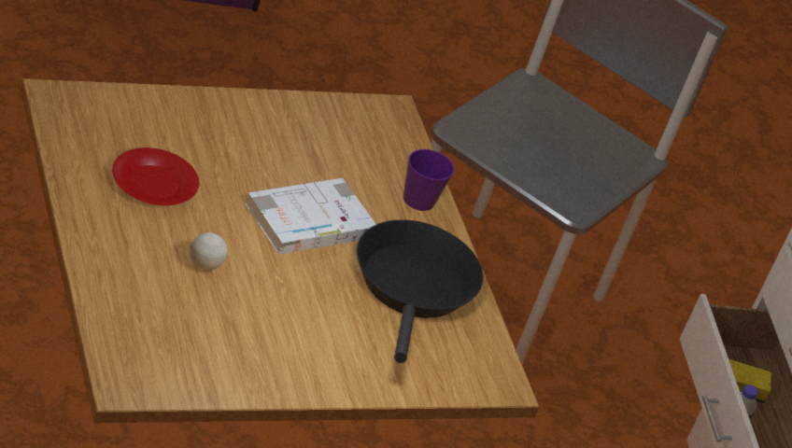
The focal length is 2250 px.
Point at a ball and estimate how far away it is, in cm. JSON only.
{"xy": [208, 251], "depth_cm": 396.0}
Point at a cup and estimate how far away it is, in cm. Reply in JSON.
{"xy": [426, 178], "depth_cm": 422.5}
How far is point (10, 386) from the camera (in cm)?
480.9
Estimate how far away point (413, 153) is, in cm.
427.0
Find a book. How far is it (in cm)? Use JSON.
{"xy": [309, 215], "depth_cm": 414.9}
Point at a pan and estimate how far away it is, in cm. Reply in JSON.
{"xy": [417, 272], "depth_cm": 414.7}
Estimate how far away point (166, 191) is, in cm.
413.2
